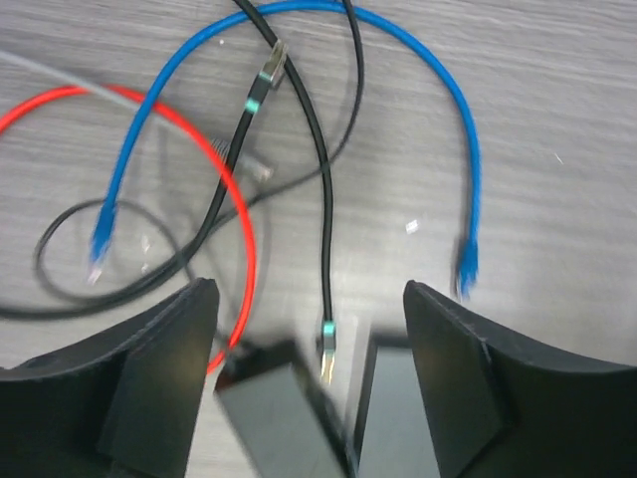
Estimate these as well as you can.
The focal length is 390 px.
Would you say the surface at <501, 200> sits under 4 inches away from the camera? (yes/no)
No

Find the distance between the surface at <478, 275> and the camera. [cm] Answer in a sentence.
The surface at <478, 275> has a depth from the camera of 28.4 centimetres.

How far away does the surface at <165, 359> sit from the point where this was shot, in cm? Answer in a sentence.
Along the camera's viewing axis, the surface at <165, 359> is 9.1 centimetres out.

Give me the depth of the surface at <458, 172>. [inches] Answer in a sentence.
The surface at <458, 172> lies at roughly 10.6 inches from the camera.

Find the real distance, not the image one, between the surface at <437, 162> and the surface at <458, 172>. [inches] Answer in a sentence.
The real-world distance between the surface at <437, 162> and the surface at <458, 172> is approximately 0.6 inches.

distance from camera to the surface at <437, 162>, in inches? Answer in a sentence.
Seen from the camera, the surface at <437, 162> lies at a depth of 10.6 inches.

